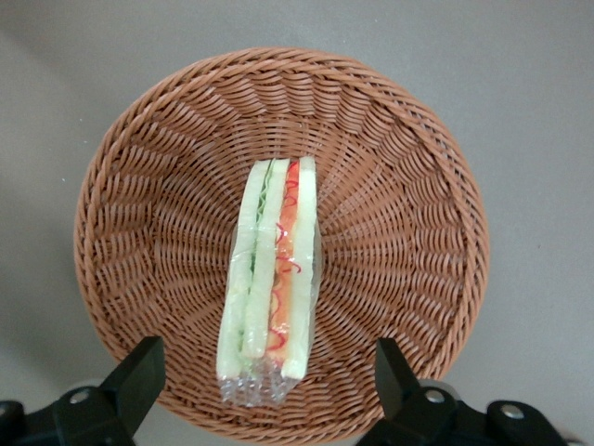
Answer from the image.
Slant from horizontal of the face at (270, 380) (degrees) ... 12 deg
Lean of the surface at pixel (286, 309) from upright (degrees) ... 48 deg
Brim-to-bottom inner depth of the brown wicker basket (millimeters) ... 45 mm
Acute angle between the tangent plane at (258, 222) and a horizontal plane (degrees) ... 46 deg
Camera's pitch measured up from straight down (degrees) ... 12 deg
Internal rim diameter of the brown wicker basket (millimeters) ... 273 mm
